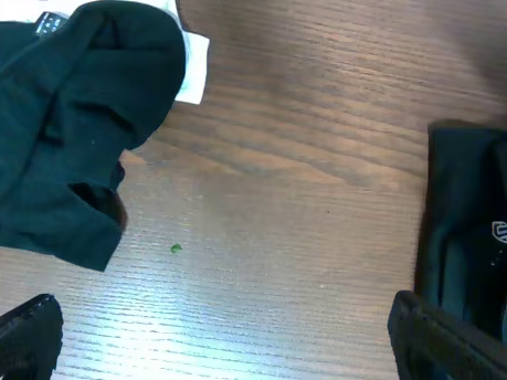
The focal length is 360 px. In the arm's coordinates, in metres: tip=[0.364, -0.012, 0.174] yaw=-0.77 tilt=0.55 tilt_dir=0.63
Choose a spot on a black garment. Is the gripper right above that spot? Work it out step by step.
Black garment: at (8, 112)
Where the gripper would land: (191, 247)
Gap right in the image ≈ -0.117 m
Gap up in the image ≈ 0.087 m
Image right, in the arm's axes = (cos(yaw), sin(yaw)) = (cos(-0.77), sin(-0.77)) = (0.718, -0.696)
Image up, in the arm's axes = (-sin(yaw), cos(yaw)) = (0.696, 0.718)
Move = gap right × image right + gap up × image up = -0.117 × (0.718, -0.696) + 0.087 × (0.696, 0.718) = (-0.023, 0.144) m
New position = tip + move = (0.364, -0.012) + (-0.023, 0.144) = (0.341, 0.132) m
Distance to move = √((-0.023)² + 0.144²) = 0.146 m
Lined up (within 0.02 m)? 0.146 ≥ 0.02, so no
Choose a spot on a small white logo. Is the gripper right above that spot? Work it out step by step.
Small white logo: at (504, 231)
Where the gripper would land: (191, 247)
Gap right in the image ≈ 0.231 m
Gap up in the image ≈ 0.014 m
Image right, in the arm's axes = (cos(yaw), sin(yaw)) = (cos(-0.77), sin(-0.77)) = (0.718, -0.696)
Image up, in the arm's axes = (-sin(yaw), cos(yaw)) = (0.696, 0.718)
Move = gap right × image right + gap up × image up = 0.231 × (0.718, -0.696) + 0.014 × (0.696, 0.718) = (0.176, -0.151) m
New position = tip + move = (0.364, -0.012) + (0.176, -0.151) = (0.540, -0.163) m
Distance to move = √(0.176² + (-0.151)²) = 0.232 m
Lined up (within 0.02 m)? 0.232 ≥ 0.02, so no
